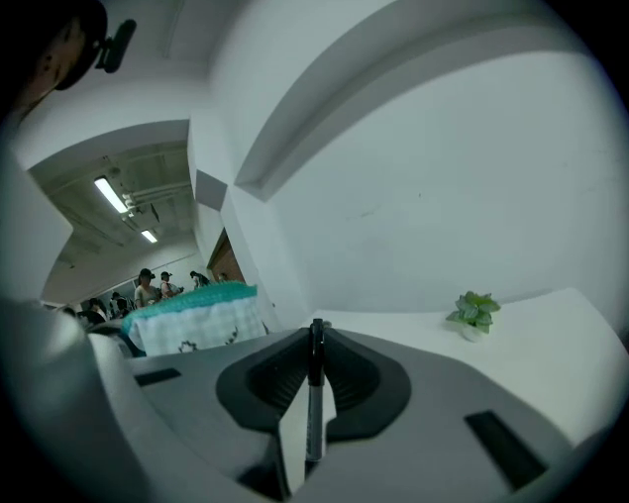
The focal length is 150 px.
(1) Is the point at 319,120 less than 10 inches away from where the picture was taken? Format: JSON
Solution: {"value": false}
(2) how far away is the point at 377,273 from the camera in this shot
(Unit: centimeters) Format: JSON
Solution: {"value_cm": 52.2}
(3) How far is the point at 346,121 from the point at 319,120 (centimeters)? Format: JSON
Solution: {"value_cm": 11.9}
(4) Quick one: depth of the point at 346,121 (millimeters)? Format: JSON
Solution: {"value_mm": 398}
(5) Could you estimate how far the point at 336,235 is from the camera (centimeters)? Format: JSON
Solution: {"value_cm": 59.5}
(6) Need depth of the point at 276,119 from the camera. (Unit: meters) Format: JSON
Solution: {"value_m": 0.432}
